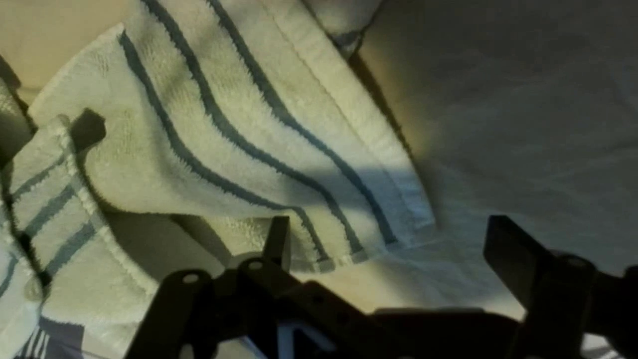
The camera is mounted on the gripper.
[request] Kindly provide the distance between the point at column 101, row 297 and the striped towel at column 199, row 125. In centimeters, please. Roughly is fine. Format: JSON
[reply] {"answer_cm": 11}
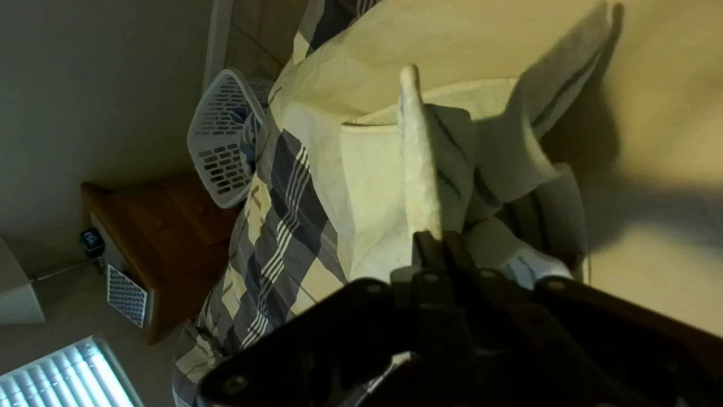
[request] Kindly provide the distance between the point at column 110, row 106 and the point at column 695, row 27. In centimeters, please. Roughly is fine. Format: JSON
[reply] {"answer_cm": 191}
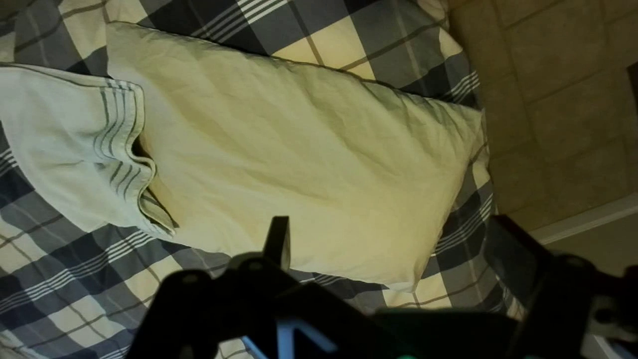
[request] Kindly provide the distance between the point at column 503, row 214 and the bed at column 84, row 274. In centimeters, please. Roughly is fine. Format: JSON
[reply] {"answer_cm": 162}
